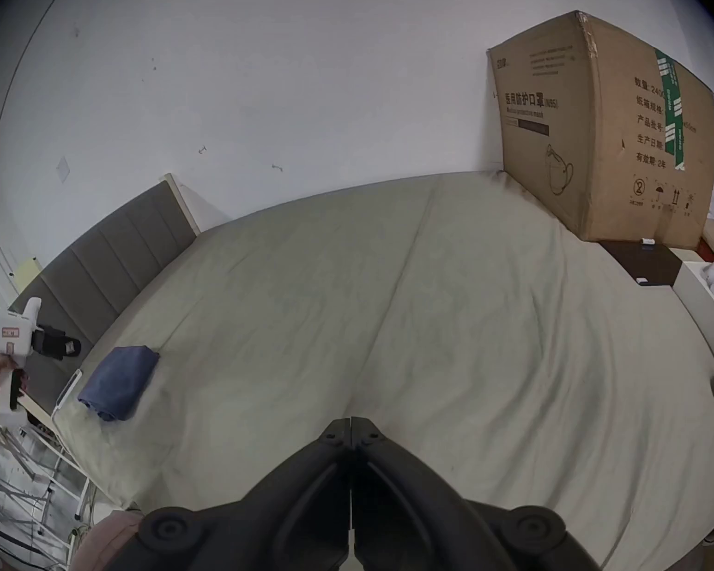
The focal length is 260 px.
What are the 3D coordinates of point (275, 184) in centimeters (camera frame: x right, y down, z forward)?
(-36.1, -46.3, 109.8)

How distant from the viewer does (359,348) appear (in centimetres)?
34.9

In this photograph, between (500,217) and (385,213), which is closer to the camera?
(500,217)

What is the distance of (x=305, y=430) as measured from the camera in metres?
0.266

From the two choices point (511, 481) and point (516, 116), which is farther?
point (516, 116)

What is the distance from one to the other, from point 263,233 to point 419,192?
534 millimetres

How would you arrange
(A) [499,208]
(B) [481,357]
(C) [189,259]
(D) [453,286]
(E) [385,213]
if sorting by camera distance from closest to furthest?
1. (B) [481,357]
2. (D) [453,286]
3. (A) [499,208]
4. (E) [385,213]
5. (C) [189,259]

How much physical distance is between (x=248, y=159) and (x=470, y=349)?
1159 mm

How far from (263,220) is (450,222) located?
2.366ft

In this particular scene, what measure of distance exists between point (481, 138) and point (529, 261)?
71.8cm

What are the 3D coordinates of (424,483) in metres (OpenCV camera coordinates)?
(0.020, 0.055, 0.058)

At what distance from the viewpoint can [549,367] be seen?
0.251 meters

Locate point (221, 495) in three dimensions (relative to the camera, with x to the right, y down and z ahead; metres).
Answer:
(-0.158, 0.240, 0.209)

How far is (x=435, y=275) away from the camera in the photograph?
44.1 cm

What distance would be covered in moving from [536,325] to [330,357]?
0.958ft

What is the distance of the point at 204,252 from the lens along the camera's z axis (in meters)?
0.923

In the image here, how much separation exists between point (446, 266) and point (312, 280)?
0.259 meters

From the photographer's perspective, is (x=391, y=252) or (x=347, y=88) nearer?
(x=391, y=252)

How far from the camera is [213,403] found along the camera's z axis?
0.324 metres

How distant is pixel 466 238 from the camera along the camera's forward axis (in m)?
0.517

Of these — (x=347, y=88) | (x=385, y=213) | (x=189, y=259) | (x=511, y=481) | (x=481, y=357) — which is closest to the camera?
(x=511, y=481)

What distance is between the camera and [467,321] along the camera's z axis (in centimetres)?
34.3

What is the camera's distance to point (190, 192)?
114.6 cm
